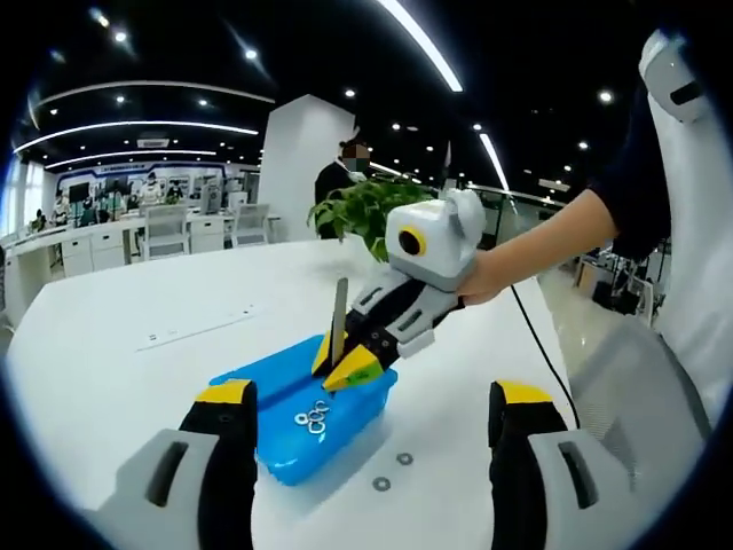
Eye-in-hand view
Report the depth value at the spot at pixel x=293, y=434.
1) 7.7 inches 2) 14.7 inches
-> 1
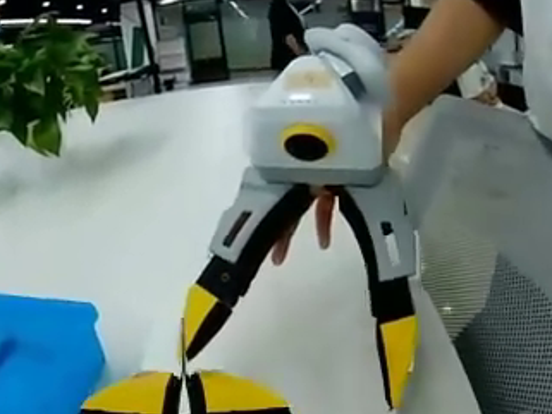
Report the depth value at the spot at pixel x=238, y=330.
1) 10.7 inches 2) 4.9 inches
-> 1
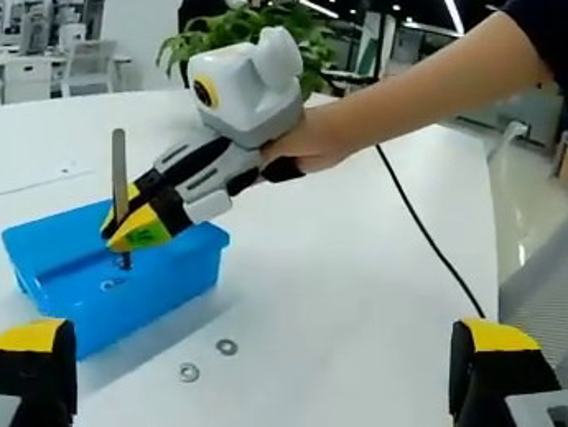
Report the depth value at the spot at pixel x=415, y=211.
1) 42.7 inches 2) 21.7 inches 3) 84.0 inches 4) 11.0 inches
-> 2
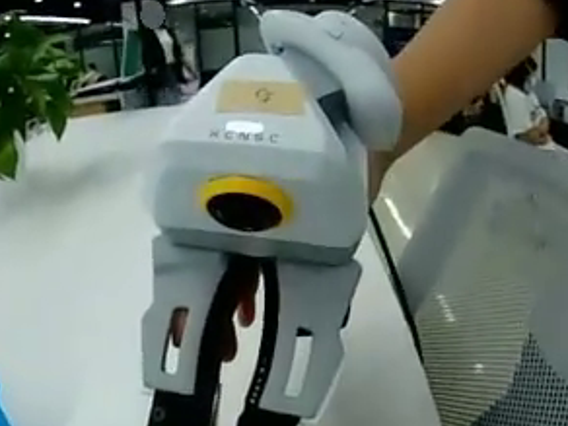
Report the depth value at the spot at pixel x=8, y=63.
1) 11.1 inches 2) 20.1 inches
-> 2
